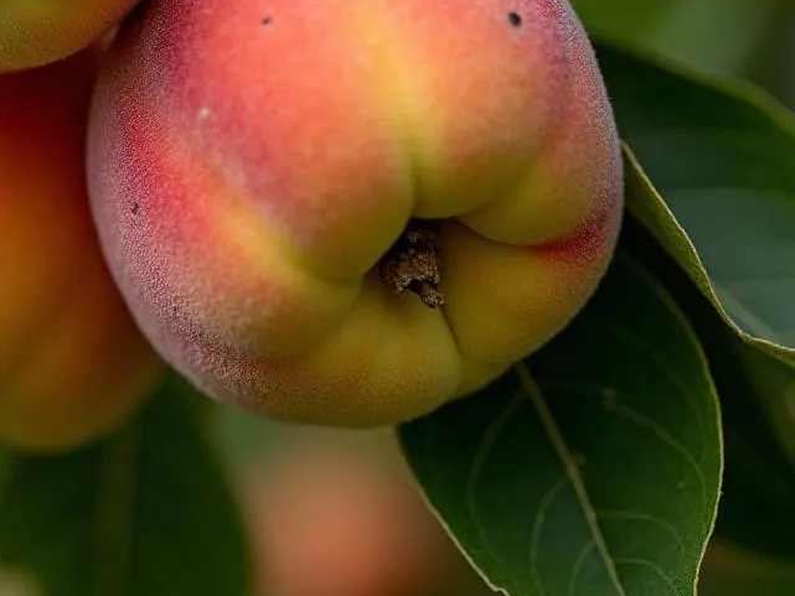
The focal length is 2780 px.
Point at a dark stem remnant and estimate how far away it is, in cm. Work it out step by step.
Location: (416, 264)
Endpoints: (411, 222), (426, 305)
Span in pixels = √((426 − 411)² + (305 − 222)²) = 84 px
Real span ≈ 1.1 cm
Distance from the camera = focal length × real span / span in pixels = 2780 × 1.1 / 84 = 36.4 cm
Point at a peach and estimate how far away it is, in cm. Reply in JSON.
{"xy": [352, 155], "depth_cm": 32.9}
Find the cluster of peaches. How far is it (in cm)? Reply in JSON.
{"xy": [148, 31], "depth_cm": 35.1}
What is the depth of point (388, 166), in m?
0.329
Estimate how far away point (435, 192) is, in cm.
33.3
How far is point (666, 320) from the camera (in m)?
0.388
